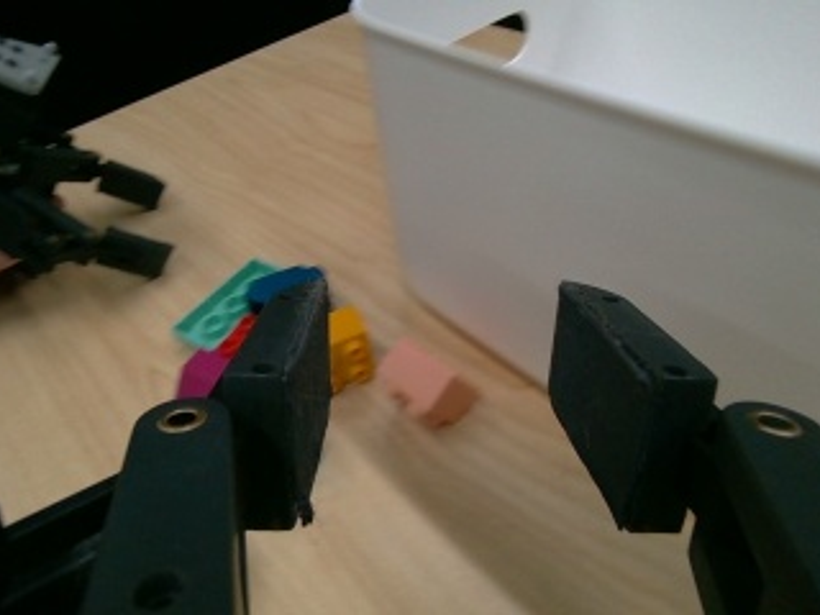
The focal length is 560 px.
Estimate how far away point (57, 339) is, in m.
0.314
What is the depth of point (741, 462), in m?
0.063
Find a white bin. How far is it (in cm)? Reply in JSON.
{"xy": [672, 231], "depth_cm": 14.7}
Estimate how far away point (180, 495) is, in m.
0.057
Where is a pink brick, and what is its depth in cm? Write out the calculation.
Location: (431, 383)
Edge pixels: (390, 349), (459, 418)
Size in pixels = √((459 - 390)² + (418 - 349)²) = 98 px
Physical size ≈ 4.3 cm
Depth = focal length × physical size / size in pixels = 560 × 4.3 / 98 = 24.6 cm
